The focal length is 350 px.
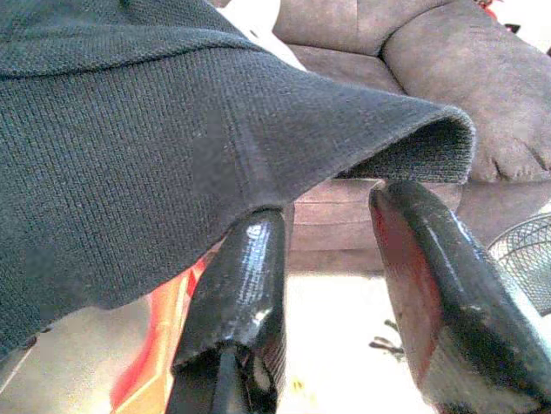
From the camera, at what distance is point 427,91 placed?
0.78 metres

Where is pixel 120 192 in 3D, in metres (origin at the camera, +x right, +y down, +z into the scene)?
(-0.043, -0.004, 0.097)

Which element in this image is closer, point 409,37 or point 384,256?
point 384,256

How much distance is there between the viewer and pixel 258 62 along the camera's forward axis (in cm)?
9.8

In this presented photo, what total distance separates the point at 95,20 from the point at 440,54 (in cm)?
86.0

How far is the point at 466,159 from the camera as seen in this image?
0.282 ft

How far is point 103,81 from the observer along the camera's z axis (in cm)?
9.7

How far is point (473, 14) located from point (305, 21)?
412mm

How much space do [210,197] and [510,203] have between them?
0.73 metres

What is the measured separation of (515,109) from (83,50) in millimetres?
711

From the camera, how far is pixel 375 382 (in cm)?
82.2

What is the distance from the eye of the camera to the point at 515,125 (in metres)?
0.60

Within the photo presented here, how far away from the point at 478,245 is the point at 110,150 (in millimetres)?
92

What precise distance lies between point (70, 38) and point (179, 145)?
44 millimetres

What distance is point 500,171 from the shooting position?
608 millimetres

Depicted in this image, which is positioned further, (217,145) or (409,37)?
(409,37)

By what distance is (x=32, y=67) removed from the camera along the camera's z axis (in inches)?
3.65

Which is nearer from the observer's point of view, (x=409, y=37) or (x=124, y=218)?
(x=124, y=218)

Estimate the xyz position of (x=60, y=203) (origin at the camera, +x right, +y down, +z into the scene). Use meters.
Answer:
(-0.058, -0.001, 0.095)

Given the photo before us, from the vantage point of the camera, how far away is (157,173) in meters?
0.10

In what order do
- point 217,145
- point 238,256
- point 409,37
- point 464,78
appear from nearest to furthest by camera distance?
point 238,256, point 217,145, point 464,78, point 409,37

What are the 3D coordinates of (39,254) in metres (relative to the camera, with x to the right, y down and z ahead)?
(-0.065, 0.013, 0.098)

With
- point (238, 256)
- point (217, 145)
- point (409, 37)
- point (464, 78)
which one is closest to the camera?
point (238, 256)
